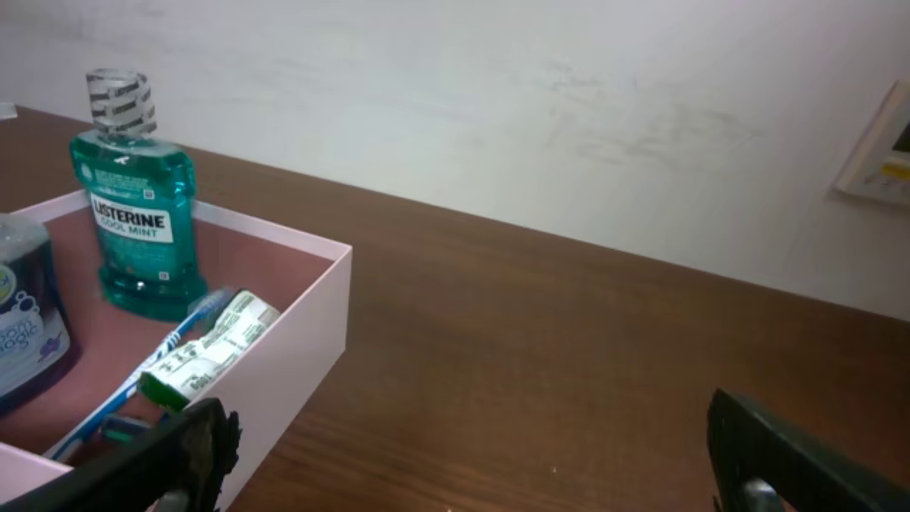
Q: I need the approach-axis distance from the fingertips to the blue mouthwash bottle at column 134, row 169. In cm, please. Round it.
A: 21
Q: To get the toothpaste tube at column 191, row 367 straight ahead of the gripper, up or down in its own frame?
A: down
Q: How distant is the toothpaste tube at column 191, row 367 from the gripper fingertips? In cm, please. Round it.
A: 23
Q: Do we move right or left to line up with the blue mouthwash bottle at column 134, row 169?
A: left
